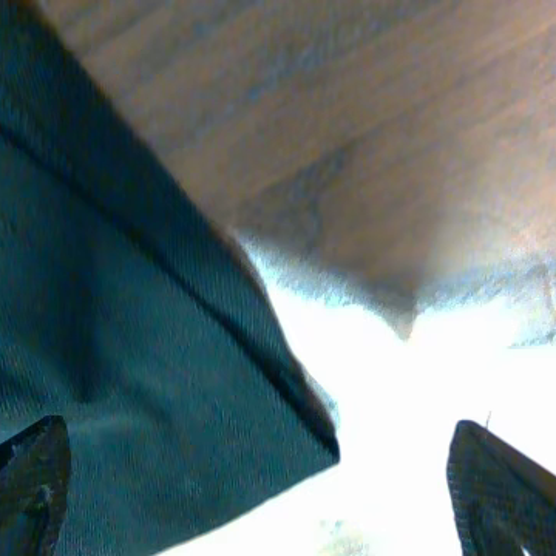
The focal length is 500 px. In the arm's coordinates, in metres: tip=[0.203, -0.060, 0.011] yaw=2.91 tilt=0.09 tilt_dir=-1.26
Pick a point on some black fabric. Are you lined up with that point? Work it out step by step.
Black fabric: pixel (11, 286)
Going straight down, the gripper lands at: (264, 383)
Error right in the image ≈ -0.058 m
Error up in the image ≈ 0.023 m
Image right, in the arm's axes = (cos(yaw), sin(yaw)) = (cos(2.91), sin(2.91)) = (-0.973, 0.230)
Image up, in the arm's axes = (-sin(yaw), cos(yaw)) = (-0.230, -0.973)
Move = error right × image right + error up × image up = -0.058 × (-0.973, 0.230) + 0.023 × (-0.230, -0.973) = (0.051, -0.036) m
New position = tip + move = (0.203, -0.060) + (0.051, -0.036) = (0.254, -0.096) m
Length of the move = √(0.051² + (-0.036)²) = 0.062 m
Lined up (within 0.02 m)? 0.062 ≥ 0.02, so no
